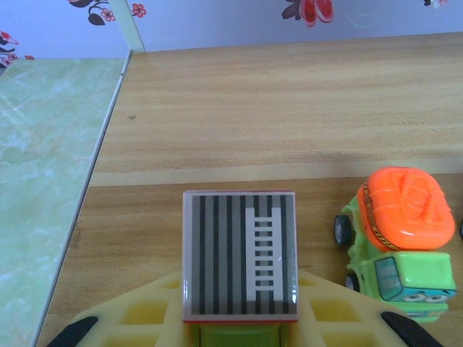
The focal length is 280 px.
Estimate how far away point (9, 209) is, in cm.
33.0
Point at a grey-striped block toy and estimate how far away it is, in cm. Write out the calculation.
Position in the image: (239, 246)
Endpoints: (240, 191), (240, 322)
Size in pixels = 322 - 191 = 131 px
Actual size ≈ 3.0 cm
Distance from the camera = focal length × actual size / size in pixels = 280 × 3.0 / 131 = 6.4 cm
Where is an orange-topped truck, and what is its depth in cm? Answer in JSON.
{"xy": [397, 242], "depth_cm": 8.9}
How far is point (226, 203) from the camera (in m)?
0.069
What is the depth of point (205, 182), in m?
0.143
